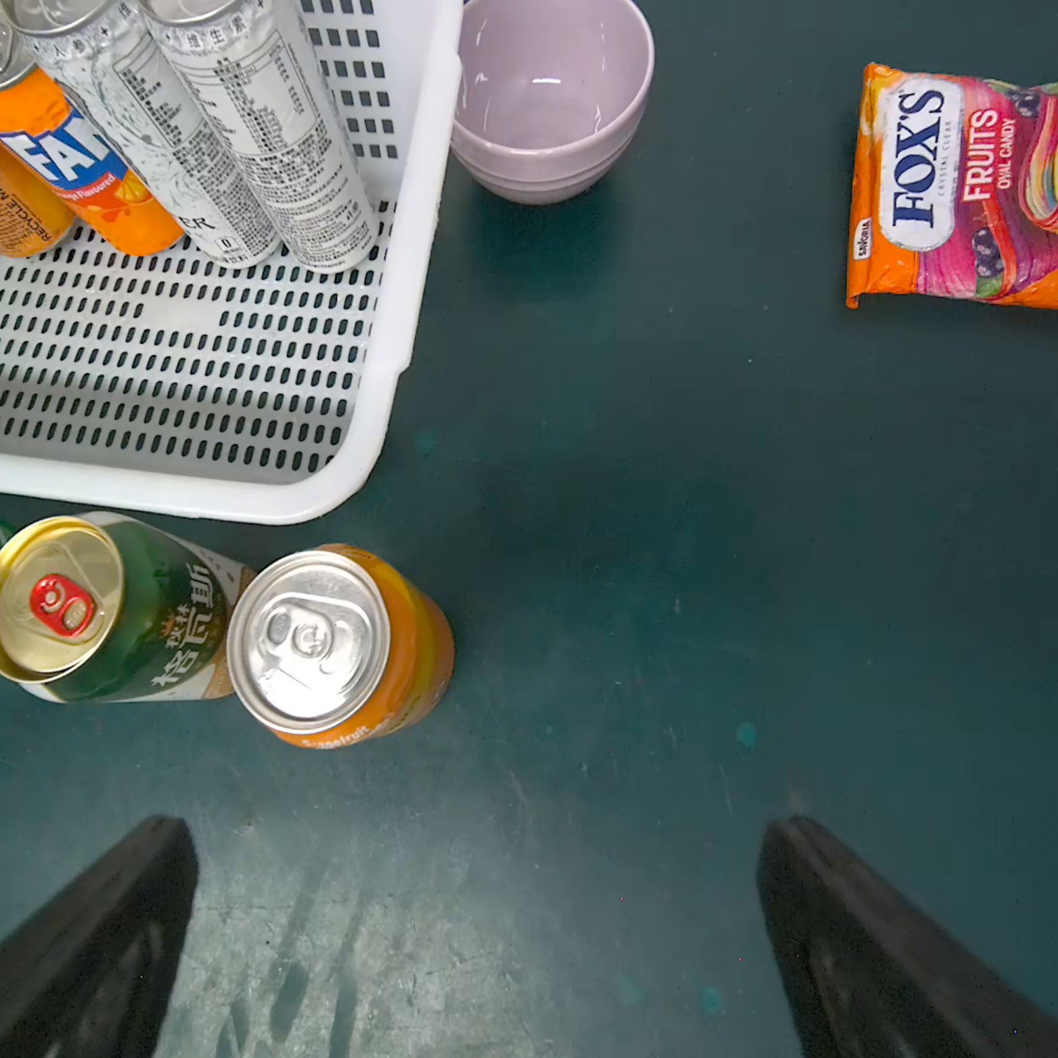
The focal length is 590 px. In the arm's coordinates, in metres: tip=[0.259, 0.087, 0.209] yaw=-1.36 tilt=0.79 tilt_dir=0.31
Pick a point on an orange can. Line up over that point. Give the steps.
Orange can: at (338, 644)
Going straight down, the gripper lands at: (505, 770)
Gap right in the picture ≈ -0.051 m
Gap up in the picture ≈ 0.042 m
Picture right, in the arm's axes = (cos(yaw), sin(yaw)) = (cos(-1.36), sin(-1.36)) = (0.209, -0.978)
Picture up, in the arm's axes = (-sin(yaw), cos(yaw)) = (0.978, 0.209)
Move = gap right · picture right + gap up · picture up = -0.051 · (0.209, -0.978) + 0.042 · (0.978, 0.209) = (0.030, 0.059) m
Goal = tip + move = (0.259, 0.087) + (0.030, 0.059) = (0.289, 0.146) m
Length of the move = √(0.030² + 0.059²) = 0.066 m
Lined up before moving (within 0.02 m)? 0.066 ≥ 0.02, so no
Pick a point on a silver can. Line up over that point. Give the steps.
Silver can: at (238, 49)
Going straight down, the gripper lands at: (505, 770)
Gap right in the picture ≈ -0.098 m
Gap up in the picture ≈ 0.253 m
Picture right, in the arm's axes = (cos(yaw), sin(yaw)) = (cos(-1.36), sin(-1.36)) = (0.209, -0.978)
Picture up, in the arm's axes = (-sin(yaw), cos(yaw)) = (0.978, 0.209)
Move = gap right · picture right + gap up · picture up = -0.098 · (0.209, -0.978) + 0.253 · (0.978, 0.209) = (0.227, 0.149) m
Goal = tip + move = (0.259, 0.087) + (0.227, 0.149) = (0.486, 0.236) m
Length of the move = √(0.227² + 0.149²) = 0.272 m
Lined up before moving (within 0.02 m)? 0.272 ≥ 0.02, so no
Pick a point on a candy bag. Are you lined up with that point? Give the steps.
Candy bag: at (1014, 196)
Going straight down, the gripper lands at: (505, 770)
Gap right in the picture ≈ 0.269 m
Gap up in the picture ≈ 0.270 m
Picture right, in the arm's axes = (cos(yaw), sin(yaw)) = (cos(-1.36), sin(-1.36)) = (0.209, -0.978)
Picture up, in the arm's axes = (-sin(yaw), cos(yaw)) = (0.978, 0.209)
Move = gap right · picture right + gap up · picture up = 0.269 · (0.209, -0.978) + 0.270 · (0.978, 0.209) = (0.320, -0.207) m
Goal = tip + move = (0.259, 0.087) + (0.320, -0.207) = (0.579, -0.120) m
Length of the move = √(0.320² + (-0.207)²) = 0.381 m
Lined up (within 0.02 m)? 0.381 ≥ 0.02, so no
